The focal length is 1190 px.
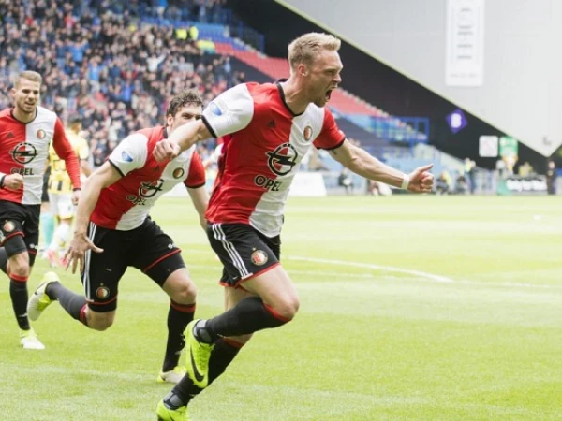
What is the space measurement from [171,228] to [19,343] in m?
16.9

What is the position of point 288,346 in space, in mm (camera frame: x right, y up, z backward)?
(66, -1138, -9982)

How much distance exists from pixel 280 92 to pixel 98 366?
9.87ft

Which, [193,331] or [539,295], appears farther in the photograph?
[539,295]

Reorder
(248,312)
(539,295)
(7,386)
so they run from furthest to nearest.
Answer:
(539,295) > (7,386) > (248,312)

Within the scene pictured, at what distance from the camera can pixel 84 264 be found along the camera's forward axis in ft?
27.7

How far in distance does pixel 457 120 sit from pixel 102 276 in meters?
55.5

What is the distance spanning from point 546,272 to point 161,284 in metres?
10.0

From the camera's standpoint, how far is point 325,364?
9.05m

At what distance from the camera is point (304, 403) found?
24.4 ft

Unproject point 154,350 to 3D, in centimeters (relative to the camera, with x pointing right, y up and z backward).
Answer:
(-103, -114, -971)

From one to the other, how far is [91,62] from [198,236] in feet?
97.6

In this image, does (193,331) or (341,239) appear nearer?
(193,331)

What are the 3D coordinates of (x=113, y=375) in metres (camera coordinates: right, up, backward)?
(-1.18, -1.17, -8.43)

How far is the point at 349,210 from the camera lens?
3707 cm

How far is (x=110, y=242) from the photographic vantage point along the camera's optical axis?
846 cm

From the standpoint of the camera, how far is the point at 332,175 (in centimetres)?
5517

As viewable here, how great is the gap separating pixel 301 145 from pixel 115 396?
2.07 metres

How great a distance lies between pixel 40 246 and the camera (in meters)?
20.6

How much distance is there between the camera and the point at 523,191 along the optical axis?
60.5 metres

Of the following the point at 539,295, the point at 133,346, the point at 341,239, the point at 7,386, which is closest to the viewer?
the point at 7,386

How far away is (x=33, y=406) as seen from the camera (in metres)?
7.17

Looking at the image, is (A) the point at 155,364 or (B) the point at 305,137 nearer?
(B) the point at 305,137
